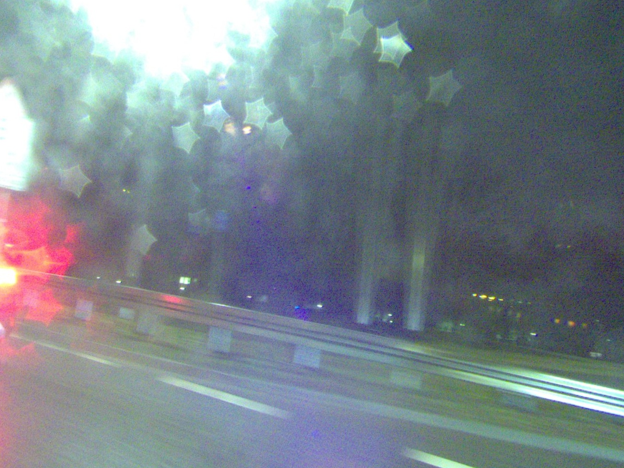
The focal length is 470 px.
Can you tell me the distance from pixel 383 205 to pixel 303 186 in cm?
5829

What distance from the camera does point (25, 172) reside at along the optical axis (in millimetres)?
10151

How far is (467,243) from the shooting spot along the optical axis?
5628 centimetres

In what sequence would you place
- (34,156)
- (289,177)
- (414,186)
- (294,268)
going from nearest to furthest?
(34,156) < (414,186) < (294,268) < (289,177)

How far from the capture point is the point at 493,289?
55.2 m

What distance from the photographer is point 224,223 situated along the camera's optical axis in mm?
13103

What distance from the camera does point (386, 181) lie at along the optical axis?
18.7m

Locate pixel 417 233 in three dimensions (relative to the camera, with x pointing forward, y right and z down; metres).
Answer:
(18.72, 4.06, 0.01)

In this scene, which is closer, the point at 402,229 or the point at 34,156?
the point at 34,156

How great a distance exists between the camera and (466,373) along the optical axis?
5.88 m

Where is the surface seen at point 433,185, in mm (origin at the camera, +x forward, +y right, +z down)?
(19099, 4721, -1826)

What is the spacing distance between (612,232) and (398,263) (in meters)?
75.1

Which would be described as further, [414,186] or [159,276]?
[159,276]

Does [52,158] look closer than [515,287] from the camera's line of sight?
Yes

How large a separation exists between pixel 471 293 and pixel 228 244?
46.5 meters

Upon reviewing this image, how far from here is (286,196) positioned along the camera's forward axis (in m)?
76.9

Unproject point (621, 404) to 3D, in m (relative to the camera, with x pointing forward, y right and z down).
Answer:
(6.03, 3.77, 2.03)

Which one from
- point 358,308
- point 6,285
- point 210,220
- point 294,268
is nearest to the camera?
point 6,285

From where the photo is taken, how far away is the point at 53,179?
10.3 m

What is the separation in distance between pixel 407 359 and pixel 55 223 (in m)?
8.46

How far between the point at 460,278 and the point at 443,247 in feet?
16.5

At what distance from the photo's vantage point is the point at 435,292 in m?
53.9

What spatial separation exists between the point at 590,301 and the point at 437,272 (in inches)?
724
